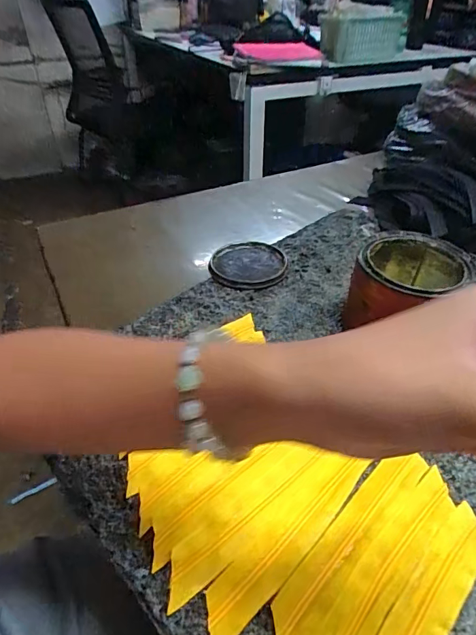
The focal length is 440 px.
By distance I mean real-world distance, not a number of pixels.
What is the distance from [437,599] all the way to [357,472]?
87 mm

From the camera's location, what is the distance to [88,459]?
1.111ft

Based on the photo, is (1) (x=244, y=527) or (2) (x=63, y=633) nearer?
(1) (x=244, y=527)

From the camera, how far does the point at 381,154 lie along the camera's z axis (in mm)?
811

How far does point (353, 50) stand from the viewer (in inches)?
56.79

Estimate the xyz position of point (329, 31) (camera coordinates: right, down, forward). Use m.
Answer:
(0.286, -0.895, 1.362)

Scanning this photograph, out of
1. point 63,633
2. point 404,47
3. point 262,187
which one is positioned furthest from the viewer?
point 404,47

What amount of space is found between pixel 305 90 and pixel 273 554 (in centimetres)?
156.0

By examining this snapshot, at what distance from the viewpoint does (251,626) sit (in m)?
0.251

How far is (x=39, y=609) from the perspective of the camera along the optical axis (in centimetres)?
38.3

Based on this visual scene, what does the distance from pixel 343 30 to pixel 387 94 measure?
1.486 ft

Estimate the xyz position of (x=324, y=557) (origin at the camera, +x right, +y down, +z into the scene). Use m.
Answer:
(0.055, 0.153, 0.277)

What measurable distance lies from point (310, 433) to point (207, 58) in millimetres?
1994

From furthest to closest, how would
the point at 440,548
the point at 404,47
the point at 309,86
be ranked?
the point at 404,47 > the point at 309,86 > the point at 440,548

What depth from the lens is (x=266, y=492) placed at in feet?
1.012

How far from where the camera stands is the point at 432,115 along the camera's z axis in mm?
750

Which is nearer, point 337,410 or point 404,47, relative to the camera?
point 337,410

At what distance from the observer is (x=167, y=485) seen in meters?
0.314

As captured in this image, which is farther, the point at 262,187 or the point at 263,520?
the point at 262,187

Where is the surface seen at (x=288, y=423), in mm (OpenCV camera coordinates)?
(20, 42, 174)

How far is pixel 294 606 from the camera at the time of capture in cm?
25.6

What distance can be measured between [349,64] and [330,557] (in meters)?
1.606

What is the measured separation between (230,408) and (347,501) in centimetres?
17.5
